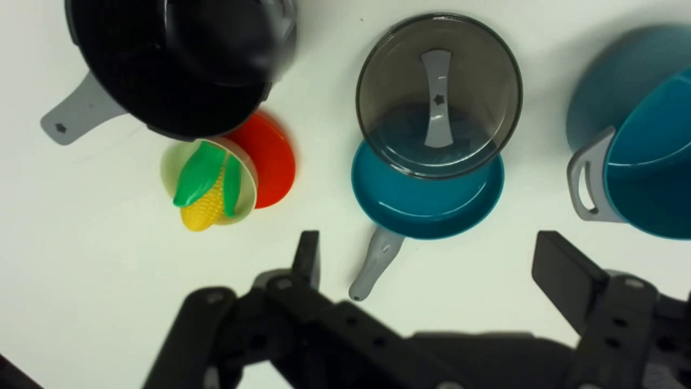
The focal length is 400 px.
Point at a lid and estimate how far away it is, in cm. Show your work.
Position in the image: (439, 97)
Opposite edges: (356, 96), (521, 96)
Size in the image = 521 - 356 = 165 px
Real size ≈ 11.4 cm
Depth = focal length · real size / size in the image = 400 · 11.4 / 165 = 27.6 cm
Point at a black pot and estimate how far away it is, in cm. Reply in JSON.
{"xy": [132, 92], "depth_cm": 25.4}
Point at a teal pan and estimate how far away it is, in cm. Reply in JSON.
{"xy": [426, 213], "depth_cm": 34.5}
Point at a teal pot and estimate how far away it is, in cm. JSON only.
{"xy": [604, 102], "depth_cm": 23.1}
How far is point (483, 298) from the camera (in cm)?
39.3
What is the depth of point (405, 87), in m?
0.278
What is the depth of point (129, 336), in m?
0.516
